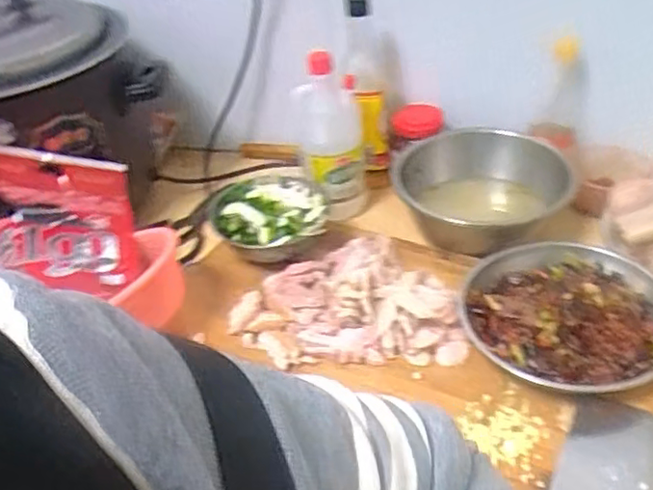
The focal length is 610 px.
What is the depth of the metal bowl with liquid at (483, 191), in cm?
82.4
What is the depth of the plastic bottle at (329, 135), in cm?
83.3
